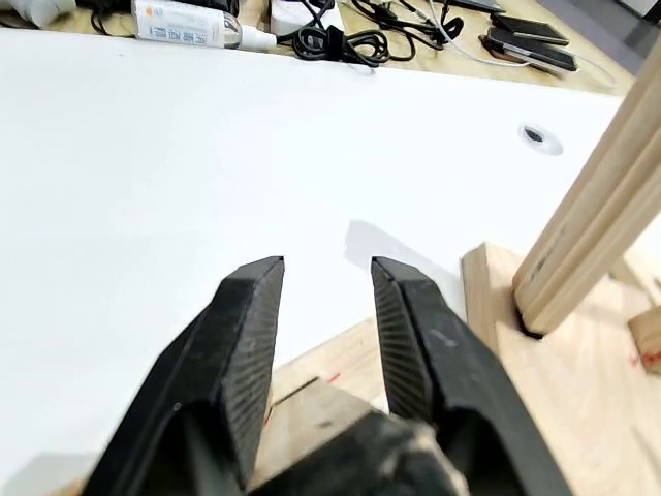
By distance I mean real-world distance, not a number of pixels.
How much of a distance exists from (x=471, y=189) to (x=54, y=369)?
1.109ft

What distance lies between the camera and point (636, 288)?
240mm

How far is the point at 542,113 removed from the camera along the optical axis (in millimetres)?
438

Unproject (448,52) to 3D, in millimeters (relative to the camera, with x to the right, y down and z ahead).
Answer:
(197, -332, 511)

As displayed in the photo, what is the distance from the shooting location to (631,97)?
14.4 centimetres

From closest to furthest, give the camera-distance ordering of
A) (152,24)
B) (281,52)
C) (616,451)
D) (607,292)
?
(616,451), (607,292), (152,24), (281,52)

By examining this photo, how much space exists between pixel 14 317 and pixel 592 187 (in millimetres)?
307

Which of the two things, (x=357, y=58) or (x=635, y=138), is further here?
(x=357, y=58)

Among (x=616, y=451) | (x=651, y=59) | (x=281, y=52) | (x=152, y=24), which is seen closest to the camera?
(x=651, y=59)

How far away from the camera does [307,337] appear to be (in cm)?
18.9

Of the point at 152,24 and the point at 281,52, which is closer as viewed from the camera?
the point at 152,24

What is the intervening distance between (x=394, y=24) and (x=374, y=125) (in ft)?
0.94

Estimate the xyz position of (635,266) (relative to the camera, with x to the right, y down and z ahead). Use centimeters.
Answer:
(25.6, 0.8, 25.9)

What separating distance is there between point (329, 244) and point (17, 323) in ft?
0.60

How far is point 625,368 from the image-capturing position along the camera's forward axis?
7.75 inches

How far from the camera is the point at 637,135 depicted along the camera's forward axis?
0.14 meters

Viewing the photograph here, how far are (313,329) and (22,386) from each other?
0.474 ft

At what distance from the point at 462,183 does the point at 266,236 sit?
20.6 cm

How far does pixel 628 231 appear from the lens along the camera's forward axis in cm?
15.2

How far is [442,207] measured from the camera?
285 millimetres

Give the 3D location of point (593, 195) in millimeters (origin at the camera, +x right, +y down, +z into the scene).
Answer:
(136, -31, 160)

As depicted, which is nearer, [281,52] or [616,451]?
[616,451]

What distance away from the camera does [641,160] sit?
0.14 m
